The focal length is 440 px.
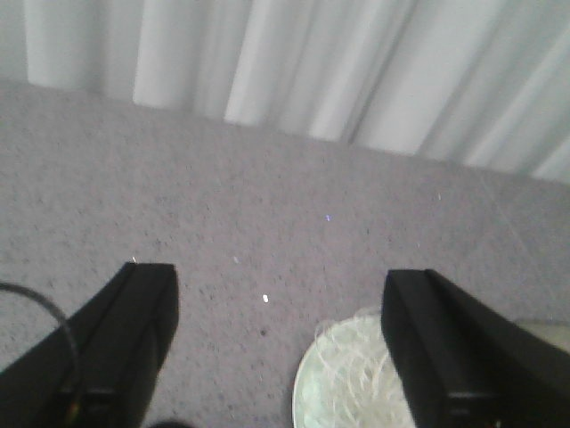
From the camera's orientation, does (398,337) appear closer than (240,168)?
Yes

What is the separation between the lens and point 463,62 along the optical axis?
605 millimetres

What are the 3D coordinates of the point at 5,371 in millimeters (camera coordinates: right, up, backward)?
(-45, -28, -70)

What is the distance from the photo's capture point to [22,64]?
1.914ft

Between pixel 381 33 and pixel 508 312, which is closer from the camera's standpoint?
pixel 508 312

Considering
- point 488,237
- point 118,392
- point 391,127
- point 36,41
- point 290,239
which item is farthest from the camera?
point 391,127

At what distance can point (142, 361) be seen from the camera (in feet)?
0.27

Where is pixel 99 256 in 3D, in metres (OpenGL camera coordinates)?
(-0.173, -0.058, -0.408)

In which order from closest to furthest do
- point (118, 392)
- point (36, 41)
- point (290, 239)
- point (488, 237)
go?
point (118, 392), point (290, 239), point (36, 41), point (488, 237)

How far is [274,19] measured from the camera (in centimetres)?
56.0

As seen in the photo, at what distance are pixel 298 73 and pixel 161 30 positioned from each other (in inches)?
7.74

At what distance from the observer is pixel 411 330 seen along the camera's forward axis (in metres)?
0.09

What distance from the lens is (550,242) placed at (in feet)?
2.10

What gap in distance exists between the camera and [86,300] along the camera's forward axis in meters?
0.37

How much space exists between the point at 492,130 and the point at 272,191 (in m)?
0.38

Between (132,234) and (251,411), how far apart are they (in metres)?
0.20

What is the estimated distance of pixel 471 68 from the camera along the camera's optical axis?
629 mm

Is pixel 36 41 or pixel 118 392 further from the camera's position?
pixel 36 41

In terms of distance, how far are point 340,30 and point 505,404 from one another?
57.3cm

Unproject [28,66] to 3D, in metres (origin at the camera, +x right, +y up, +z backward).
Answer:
(-0.335, 0.166, -0.572)

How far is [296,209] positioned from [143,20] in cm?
30.1

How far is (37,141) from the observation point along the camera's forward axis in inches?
19.58

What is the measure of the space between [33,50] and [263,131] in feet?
1.02
